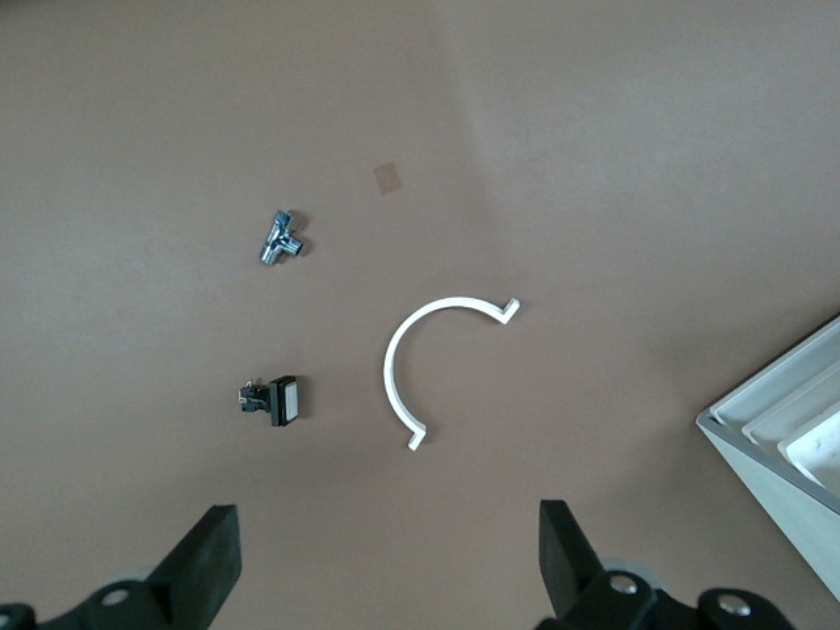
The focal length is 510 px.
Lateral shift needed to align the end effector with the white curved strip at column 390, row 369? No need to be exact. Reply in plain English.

Seen from the wrist camera, the white curved strip at column 390, row 369 is offset from the fingertips by 3 centimetres to the left.

